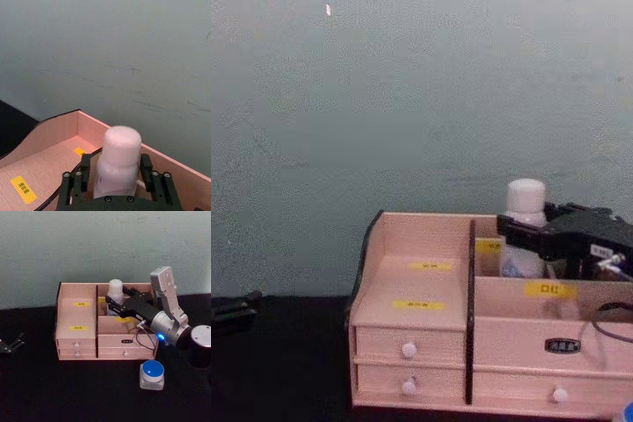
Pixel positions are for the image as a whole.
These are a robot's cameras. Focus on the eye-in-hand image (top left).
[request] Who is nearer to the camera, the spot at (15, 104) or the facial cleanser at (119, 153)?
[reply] facial cleanser at (119, 153)
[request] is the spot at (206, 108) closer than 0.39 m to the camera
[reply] Yes.
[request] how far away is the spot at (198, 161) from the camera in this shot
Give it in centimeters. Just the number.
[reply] 29.9
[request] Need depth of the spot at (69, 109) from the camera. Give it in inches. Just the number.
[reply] 18.2
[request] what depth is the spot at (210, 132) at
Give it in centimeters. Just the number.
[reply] 27.2
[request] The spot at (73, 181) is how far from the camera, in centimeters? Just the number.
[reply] 13.4
